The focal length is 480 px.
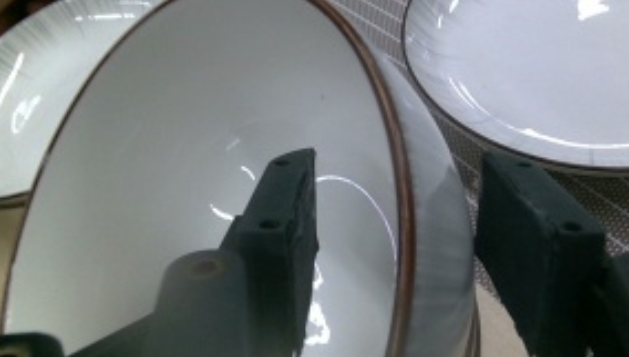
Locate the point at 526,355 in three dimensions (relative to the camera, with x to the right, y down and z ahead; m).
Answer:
(0.076, 0.064, 0.169)

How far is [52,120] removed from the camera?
1.074 feet

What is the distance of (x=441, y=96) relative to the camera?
0.714ft

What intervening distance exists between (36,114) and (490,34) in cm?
29.4

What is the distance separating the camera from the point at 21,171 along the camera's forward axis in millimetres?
304

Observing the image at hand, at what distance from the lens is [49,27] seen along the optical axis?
0.350 m

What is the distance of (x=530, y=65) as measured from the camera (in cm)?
23.3

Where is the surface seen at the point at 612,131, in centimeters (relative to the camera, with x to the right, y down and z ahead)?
(13.1, -2.0, 19.9)

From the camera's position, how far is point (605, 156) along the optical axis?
189 mm

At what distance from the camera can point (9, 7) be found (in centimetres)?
35.9

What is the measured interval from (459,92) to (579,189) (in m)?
0.072

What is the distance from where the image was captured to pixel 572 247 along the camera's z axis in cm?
6.8

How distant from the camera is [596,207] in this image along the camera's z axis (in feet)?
0.622

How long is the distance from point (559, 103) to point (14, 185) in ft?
0.990

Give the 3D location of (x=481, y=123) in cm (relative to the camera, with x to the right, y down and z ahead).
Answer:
(7.7, -2.5, 21.3)
